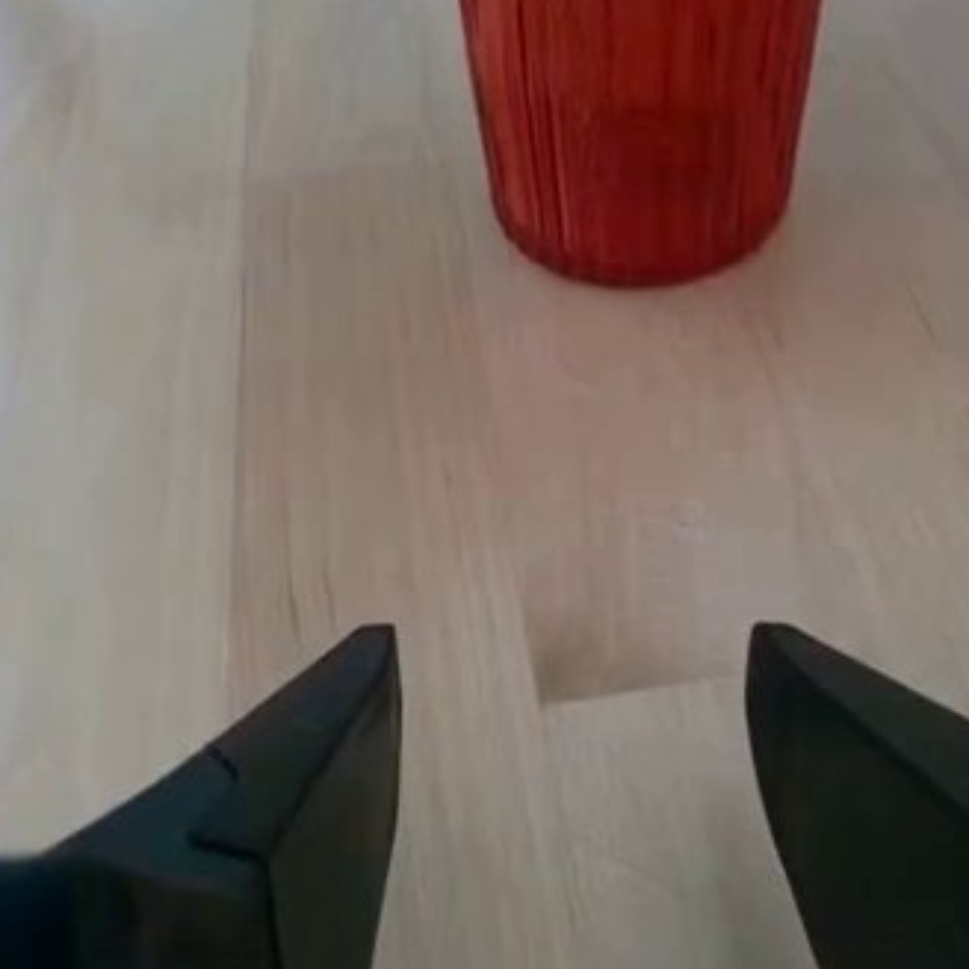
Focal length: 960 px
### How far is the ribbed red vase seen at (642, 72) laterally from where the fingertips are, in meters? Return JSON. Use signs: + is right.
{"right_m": 0.015}

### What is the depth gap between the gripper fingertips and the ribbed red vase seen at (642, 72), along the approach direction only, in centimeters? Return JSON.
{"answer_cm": 6.6}

